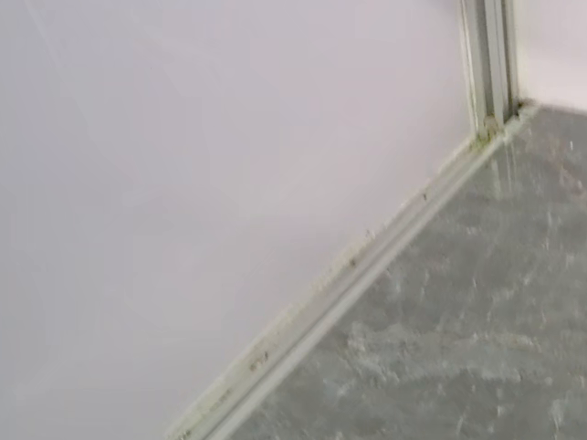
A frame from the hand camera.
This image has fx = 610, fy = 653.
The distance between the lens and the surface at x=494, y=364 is 29.8 cm.
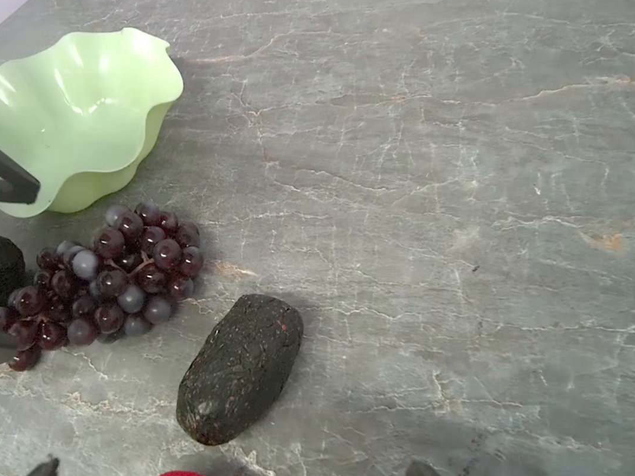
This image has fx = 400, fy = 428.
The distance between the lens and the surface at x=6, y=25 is 55.6 cm.
